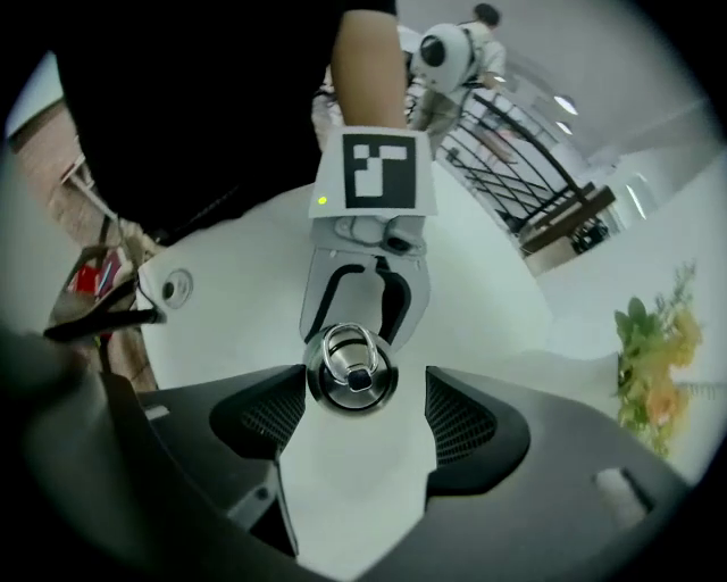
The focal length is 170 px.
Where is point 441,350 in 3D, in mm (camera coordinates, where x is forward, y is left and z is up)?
(245, -120, -98)

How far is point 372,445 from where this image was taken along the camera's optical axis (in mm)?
176

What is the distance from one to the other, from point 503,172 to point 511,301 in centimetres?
221.5

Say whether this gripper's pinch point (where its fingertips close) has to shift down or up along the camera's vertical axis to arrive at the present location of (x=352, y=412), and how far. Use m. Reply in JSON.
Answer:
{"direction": "down", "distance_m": 0.019}

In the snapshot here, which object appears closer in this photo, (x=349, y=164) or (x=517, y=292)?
(x=349, y=164)

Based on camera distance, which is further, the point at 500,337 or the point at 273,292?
the point at 500,337

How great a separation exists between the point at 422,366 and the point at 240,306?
0.26 metres

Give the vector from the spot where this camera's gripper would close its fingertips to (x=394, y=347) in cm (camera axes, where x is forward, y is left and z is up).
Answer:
(5.0, -3.6, -0.3)

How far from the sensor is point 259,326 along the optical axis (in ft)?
0.62

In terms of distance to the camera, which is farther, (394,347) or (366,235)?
(394,347)

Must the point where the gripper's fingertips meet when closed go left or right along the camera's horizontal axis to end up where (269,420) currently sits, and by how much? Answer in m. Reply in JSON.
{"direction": "left", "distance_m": 0.029}

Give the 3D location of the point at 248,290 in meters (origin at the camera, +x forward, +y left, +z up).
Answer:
(0.199, 0.150, -0.003)

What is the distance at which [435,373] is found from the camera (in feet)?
0.26

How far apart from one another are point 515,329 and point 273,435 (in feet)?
1.43

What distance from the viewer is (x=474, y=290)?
300 millimetres

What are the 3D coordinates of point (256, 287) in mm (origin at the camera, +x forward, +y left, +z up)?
(203, 141, 1)

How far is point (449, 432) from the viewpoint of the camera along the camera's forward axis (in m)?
0.06

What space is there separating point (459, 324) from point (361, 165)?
276 millimetres

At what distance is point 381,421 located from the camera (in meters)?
0.19

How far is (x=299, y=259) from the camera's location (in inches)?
9.13

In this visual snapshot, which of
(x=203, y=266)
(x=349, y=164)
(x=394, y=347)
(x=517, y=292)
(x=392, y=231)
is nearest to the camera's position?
(x=349, y=164)

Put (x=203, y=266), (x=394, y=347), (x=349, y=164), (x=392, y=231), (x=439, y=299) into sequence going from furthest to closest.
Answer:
(x=439, y=299) > (x=203, y=266) > (x=394, y=347) > (x=392, y=231) > (x=349, y=164)

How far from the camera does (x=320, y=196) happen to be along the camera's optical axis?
105mm

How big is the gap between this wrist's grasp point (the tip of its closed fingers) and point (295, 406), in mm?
43

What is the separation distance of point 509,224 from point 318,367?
2.39m

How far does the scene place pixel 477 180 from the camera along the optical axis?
68.13 inches

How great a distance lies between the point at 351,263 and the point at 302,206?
19.6 cm
